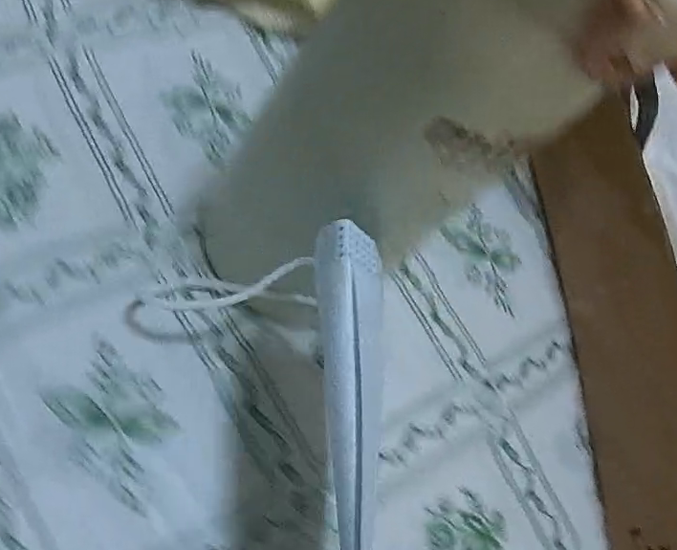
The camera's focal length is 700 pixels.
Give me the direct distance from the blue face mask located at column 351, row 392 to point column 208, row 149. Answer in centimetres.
about 13.2 cm
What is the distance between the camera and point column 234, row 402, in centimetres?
about 20.2 cm
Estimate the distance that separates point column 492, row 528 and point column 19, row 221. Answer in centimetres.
about 17.9 cm
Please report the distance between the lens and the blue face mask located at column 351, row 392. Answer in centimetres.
about 13.6 cm
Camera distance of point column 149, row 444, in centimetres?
about 18.4 cm
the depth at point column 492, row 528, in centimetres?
about 22.2 cm
